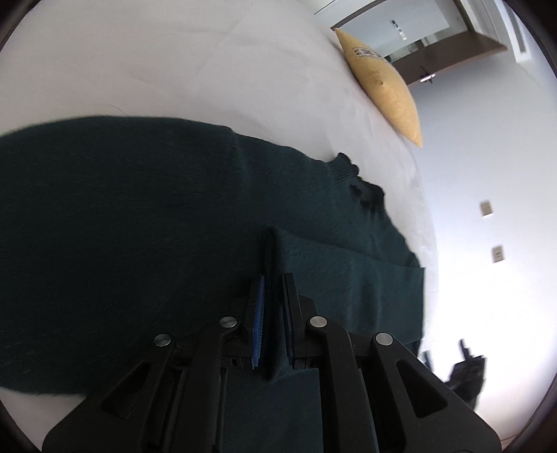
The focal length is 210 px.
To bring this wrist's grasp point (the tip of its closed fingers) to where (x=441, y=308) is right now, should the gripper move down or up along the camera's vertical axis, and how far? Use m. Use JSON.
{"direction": "down", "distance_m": 0.548}

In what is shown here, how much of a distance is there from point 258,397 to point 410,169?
868 millimetres

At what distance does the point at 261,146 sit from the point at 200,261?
12.4 centimetres

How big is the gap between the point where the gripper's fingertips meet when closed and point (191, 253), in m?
0.057

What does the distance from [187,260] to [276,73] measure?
30.9cm

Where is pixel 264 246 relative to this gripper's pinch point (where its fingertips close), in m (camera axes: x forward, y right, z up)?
(0.044, -0.006, 0.018)

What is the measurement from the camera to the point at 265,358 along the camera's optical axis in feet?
0.467

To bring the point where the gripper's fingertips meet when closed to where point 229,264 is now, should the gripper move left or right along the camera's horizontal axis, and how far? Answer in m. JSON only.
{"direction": "left", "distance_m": 0.031}

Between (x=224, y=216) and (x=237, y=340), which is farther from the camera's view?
(x=224, y=216)

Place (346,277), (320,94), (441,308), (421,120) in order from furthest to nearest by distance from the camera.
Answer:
(421,120) > (441,308) > (320,94) > (346,277)

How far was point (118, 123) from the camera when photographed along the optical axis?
113mm

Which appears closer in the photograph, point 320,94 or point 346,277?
point 346,277

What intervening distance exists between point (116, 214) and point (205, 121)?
0.118 m

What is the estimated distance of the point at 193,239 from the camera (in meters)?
0.140

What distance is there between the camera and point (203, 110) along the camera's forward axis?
17.7cm

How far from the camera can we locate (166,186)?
0.446ft

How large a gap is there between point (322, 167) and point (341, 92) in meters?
0.357

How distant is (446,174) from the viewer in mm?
1273

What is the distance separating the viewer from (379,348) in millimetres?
61

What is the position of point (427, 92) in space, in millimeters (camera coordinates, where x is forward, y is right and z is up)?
(1434, 1571, 1355)

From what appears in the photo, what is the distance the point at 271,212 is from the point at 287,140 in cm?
10.9

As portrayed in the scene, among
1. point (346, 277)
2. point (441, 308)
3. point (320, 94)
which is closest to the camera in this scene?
point (346, 277)

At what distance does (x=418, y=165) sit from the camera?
1.483 meters

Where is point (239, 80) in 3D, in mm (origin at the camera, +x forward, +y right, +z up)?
(220, -41, 179)

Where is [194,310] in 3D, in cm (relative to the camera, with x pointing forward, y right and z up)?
(12.8, -5.2, -5.6)

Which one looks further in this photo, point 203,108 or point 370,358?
point 203,108

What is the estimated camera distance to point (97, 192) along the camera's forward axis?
0.321 ft
